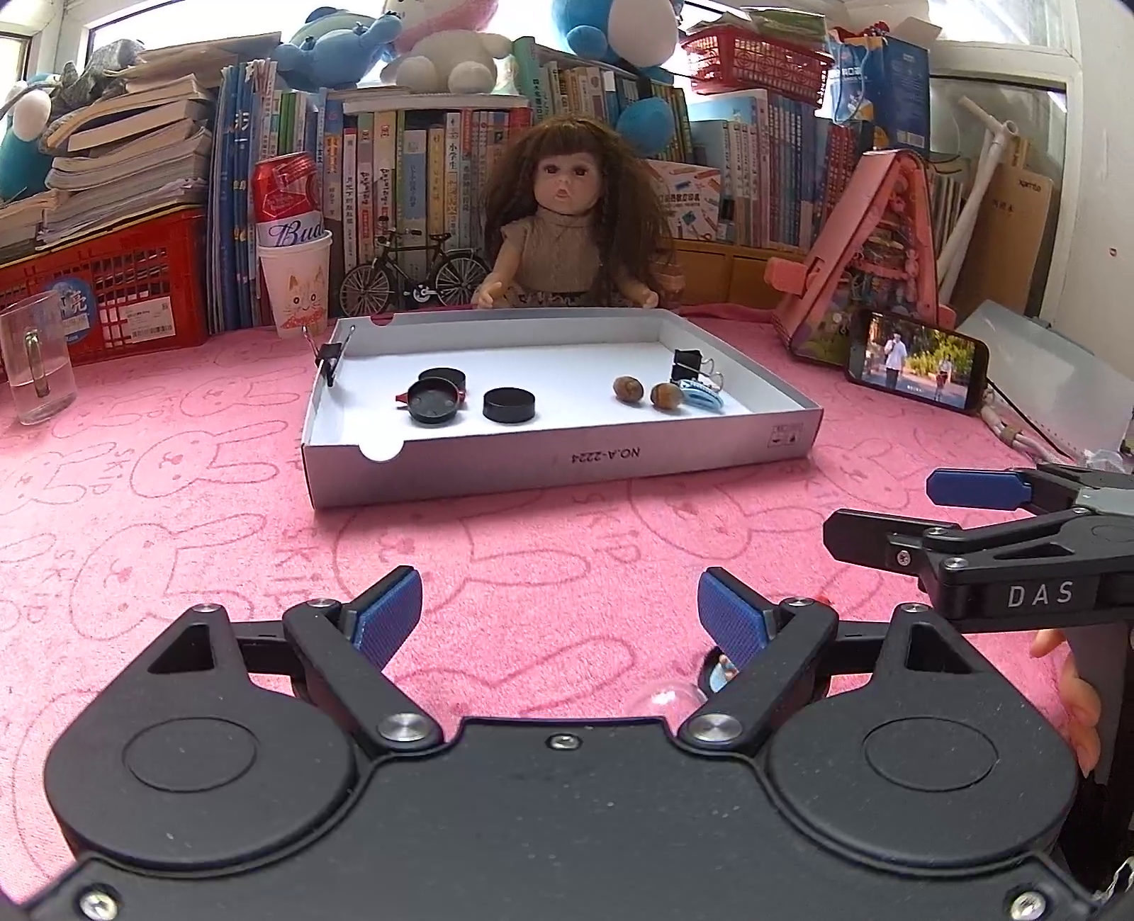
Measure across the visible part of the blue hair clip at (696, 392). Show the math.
Real size ≈ 3.4 cm
Edges: (679, 387), (723, 401)
Size in the image = √((723 − 679)² + (401 − 387)²) = 46 px
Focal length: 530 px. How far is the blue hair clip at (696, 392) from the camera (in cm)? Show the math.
Distance = focal length × real size / size in the image = 530 × 3.4 / 46 = 39.2 cm
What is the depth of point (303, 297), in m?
0.45
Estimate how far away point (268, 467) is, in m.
0.27
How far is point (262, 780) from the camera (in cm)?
4.4
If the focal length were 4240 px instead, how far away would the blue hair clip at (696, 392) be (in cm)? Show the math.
Distance = focal length × real size / size in the image = 4240 × 3.4 / 46 = 313.4 cm
